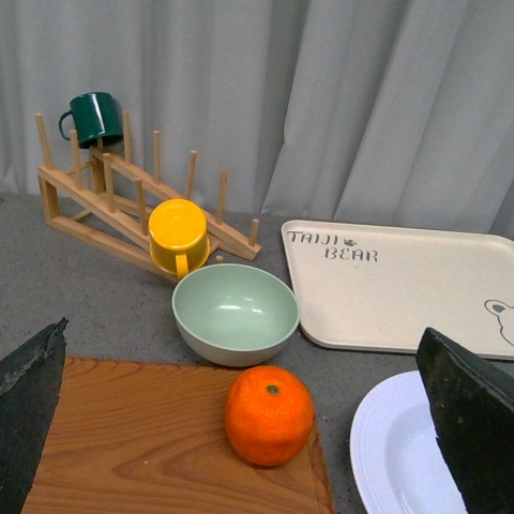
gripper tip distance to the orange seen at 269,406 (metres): 0.252
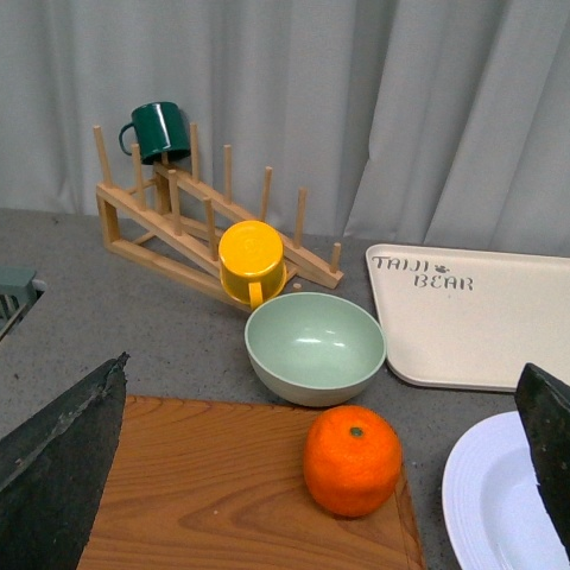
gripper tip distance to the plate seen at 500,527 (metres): 0.348
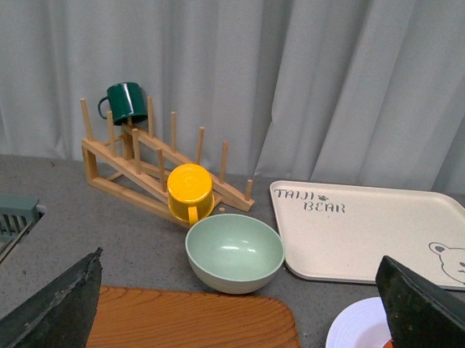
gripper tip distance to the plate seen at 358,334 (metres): 0.362
